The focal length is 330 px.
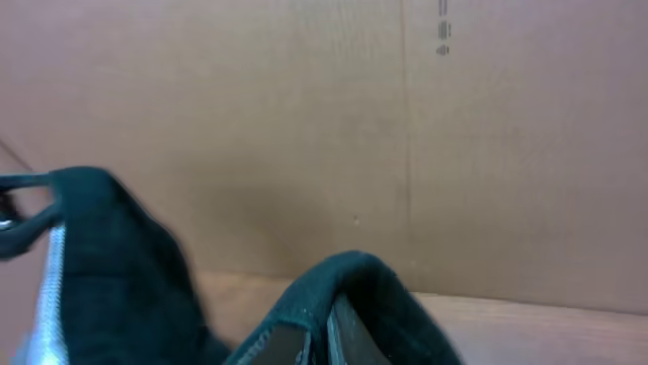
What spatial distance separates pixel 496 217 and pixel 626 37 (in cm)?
28.9

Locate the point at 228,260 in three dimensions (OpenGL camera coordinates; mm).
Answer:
(-234, -199, -826)

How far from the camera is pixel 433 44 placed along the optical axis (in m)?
0.41

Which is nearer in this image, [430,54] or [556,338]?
[430,54]

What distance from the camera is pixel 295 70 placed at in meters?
0.47

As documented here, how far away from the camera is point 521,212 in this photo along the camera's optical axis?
20.61 inches

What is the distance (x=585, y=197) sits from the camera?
0.48m

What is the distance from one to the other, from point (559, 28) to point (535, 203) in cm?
25.8

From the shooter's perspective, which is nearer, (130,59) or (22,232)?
(22,232)

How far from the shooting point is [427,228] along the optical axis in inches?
23.43

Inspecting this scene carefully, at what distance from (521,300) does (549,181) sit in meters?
0.28

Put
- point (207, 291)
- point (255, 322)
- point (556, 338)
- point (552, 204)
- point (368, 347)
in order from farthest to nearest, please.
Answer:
1. point (207, 291)
2. point (255, 322)
3. point (556, 338)
4. point (552, 204)
5. point (368, 347)

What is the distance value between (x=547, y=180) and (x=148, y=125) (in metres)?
0.67

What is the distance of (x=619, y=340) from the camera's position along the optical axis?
0.55 m

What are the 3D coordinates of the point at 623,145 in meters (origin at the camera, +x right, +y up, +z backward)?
(0.396, 0.047, -0.427)

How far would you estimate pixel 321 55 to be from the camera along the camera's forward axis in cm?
44.5

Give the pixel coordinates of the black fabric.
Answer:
(406, 303)

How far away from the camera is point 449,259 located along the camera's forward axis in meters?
0.63
